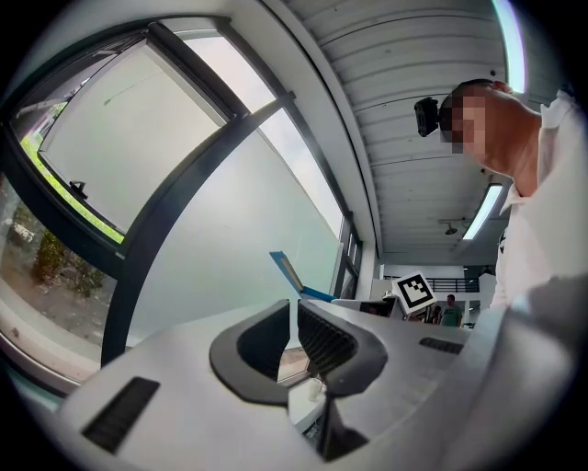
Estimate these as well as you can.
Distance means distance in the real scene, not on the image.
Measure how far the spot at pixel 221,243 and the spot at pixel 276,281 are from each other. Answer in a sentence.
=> The actual distance between the spot at pixel 221,243 and the spot at pixel 276,281 is close to 43.5 centimeters.
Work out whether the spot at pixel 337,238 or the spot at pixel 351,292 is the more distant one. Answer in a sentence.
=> Measured from the camera, the farther of the spot at pixel 337,238 and the spot at pixel 351,292 is the spot at pixel 351,292.
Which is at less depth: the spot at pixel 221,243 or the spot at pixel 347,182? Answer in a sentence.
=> Of the spot at pixel 221,243 and the spot at pixel 347,182, the shallower in depth is the spot at pixel 221,243.
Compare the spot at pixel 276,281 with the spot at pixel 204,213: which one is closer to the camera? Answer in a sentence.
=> Of the two, the spot at pixel 276,281 and the spot at pixel 204,213, the one nearest the camera is the spot at pixel 204,213.
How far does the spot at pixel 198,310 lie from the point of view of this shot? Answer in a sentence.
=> Relative to the camera, the spot at pixel 198,310 sits at a depth of 49.1 centimeters.
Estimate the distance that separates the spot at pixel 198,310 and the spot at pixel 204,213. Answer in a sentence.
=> The real-world distance between the spot at pixel 198,310 and the spot at pixel 204,213 is approximately 42.0 centimeters.
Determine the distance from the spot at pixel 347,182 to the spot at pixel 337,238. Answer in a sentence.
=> The vector from the spot at pixel 347,182 to the spot at pixel 337,238 has a length of 73.9 centimeters.
